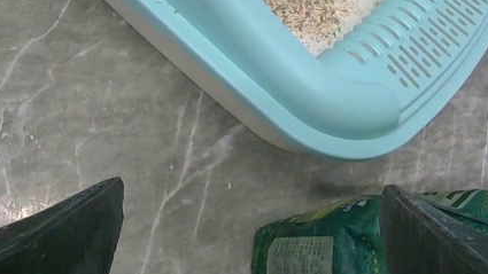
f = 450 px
Check whether the litter box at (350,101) sits less than 30 cm away from the jaw tips. Reply YES or NO.
YES
